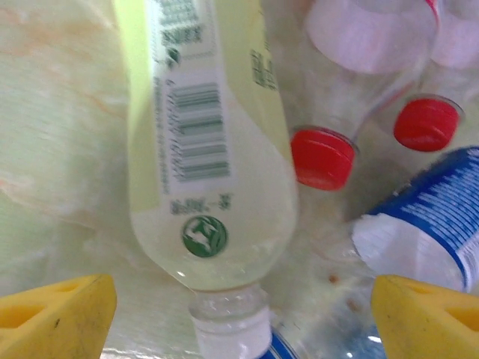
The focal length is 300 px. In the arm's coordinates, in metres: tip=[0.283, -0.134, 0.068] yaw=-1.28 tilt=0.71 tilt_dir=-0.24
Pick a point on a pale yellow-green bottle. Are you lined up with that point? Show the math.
Pale yellow-green bottle: pixel (213, 149)
Where the gripper would land, going straight down: (242, 271)
Error right in the image ≈ -0.013 m
Error up in the image ≈ 0.037 m
Image right, in the arm's axes = (cos(yaw), sin(yaw)) = (cos(-1.28), sin(-1.28)) = (0.287, -0.958)
Image up, in the arm's axes = (-sin(yaw), cos(yaw)) = (0.958, 0.287)
Move = error right × image right + error up × image up = -0.013 × (0.287, -0.958) + 0.037 × (0.958, 0.287) = (0.032, 0.023) m
Target = tip + move = (0.283, -0.134) + (0.032, 0.023) = (0.315, -0.111) m
Distance to move = √(0.032² + 0.023²) = 0.039 m
Lined up (within 0.02 m)? 0.039 ≥ 0.02, so no
